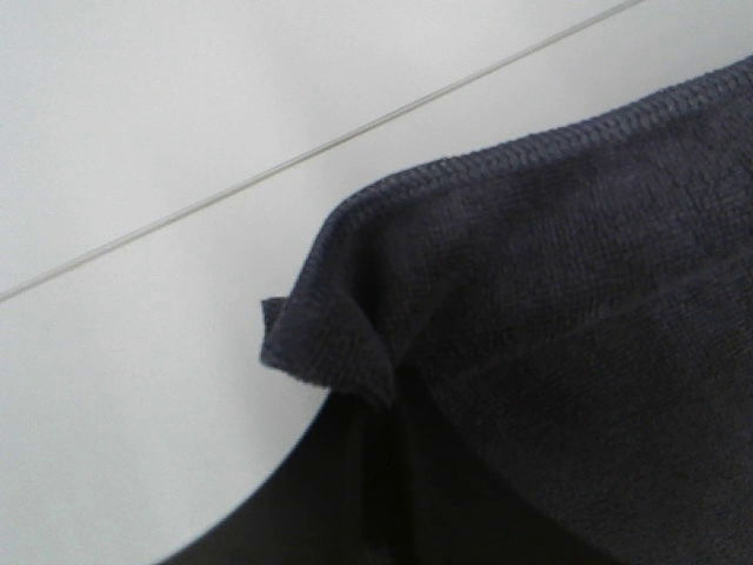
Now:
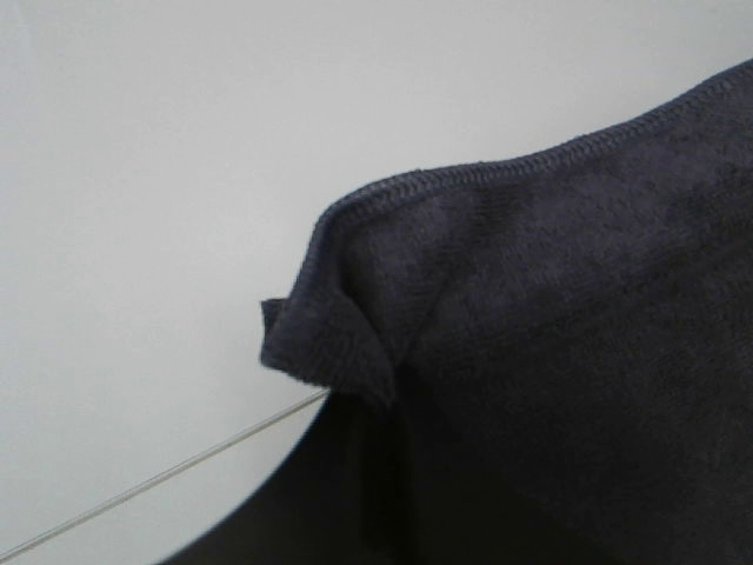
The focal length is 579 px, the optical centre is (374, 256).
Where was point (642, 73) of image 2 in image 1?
out of view
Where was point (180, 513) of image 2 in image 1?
[131, 278]
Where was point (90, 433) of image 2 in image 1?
[33, 205]
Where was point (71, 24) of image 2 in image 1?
out of view
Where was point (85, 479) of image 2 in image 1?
[33, 247]
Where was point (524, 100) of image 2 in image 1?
out of view
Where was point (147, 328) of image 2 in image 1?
[83, 104]
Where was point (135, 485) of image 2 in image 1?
[85, 253]
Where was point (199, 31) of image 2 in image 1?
out of view
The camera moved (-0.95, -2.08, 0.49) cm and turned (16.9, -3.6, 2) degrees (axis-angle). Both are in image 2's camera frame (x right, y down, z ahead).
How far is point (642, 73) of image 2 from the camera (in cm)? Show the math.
Match in image 1: out of view, so can't triangulate
Depth ≈ 39.0 cm
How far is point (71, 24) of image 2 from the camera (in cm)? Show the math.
Match in image 1: out of view, so can't triangulate
Depth ≈ 54.8 cm
